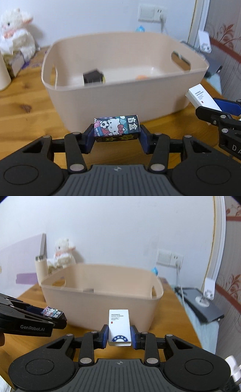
depth check: the small Hello Kitty box seen at 116,128 vs the wall socket seen at 151,13, which is farther
the wall socket
From this vantage point, how far off is point 77,108, in cm?
roughly 18.3 cm
Work out how far the wall socket seen at 151,13 is from the beige plastic bin seen at 110,101. In cm, please.
roughly 65.3 cm
Which object lies further away from the lens, point 93,2 or the black box seen at 93,78?
point 93,2
Check if the white plush toy seen at 17,33 is closer to camera than the beige plastic bin seen at 110,101.
no
20 cm: is point 100,50 farther than that from the camera?
yes
Distance, the small Hello Kitty box seen at 116,128 to the white plush toy seen at 17,33, in cm?
roughly 52.5 cm
How far away does point 100,51 sit from the point where this was shot, in cm?
roughly 34.3 cm
